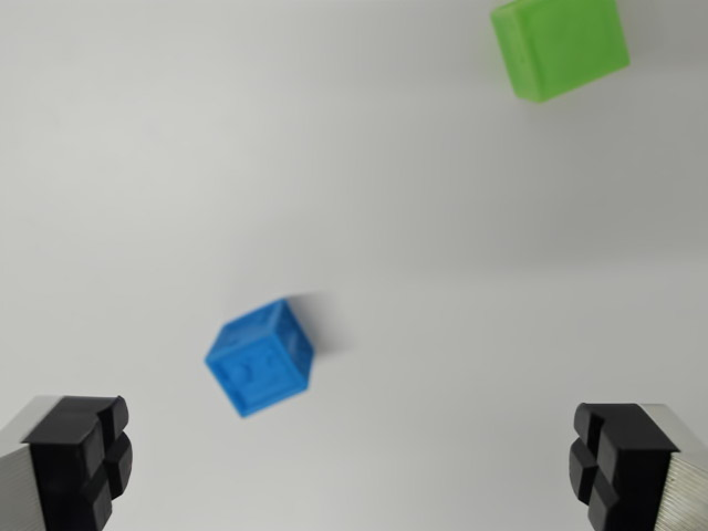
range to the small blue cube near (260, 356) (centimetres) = 38.5
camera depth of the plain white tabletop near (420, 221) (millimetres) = 400
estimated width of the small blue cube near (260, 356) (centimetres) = 7.4
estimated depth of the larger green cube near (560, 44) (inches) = 12.2
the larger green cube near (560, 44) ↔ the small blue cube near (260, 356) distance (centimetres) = 26.7
